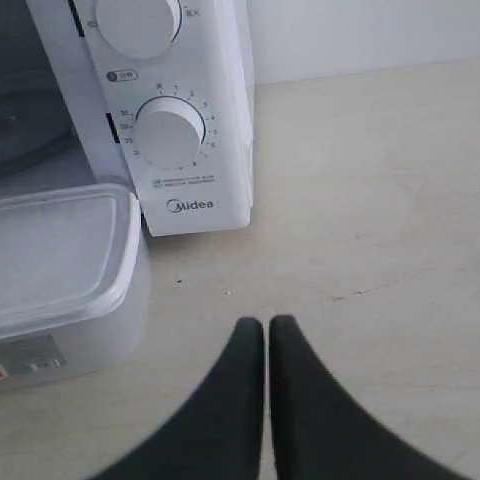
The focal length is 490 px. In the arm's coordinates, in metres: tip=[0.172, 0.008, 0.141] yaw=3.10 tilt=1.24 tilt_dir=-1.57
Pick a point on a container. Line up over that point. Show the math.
Container: pixel (50, 280)
Spot straight below the gripper: below the image
Offset right in the image ≈ -0.143 m
Offset up in the image ≈ 0.138 m
Image right, in the arm's axes = (cos(yaw), sin(yaw)) = (cos(3.10), sin(3.10)) = (-0.999, 0.042)
Image up, in the arm's axes = (-sin(yaw), cos(yaw)) = (-0.042, -0.999)
Move = offset right × image right + offset up × image up = -0.143 × (-0.999, 0.042) + 0.138 × (-0.042, -0.999) = (0.137, -0.144) m
Goal = tip + move = (0.172, 0.008) + (0.137, -0.144) = (0.309, -0.136) m
Distance to move = √(0.137² + (-0.144)²) = 0.199 m
Lined up before moving (within 0.02 m)? 0.199 ≥ 0.02, so no
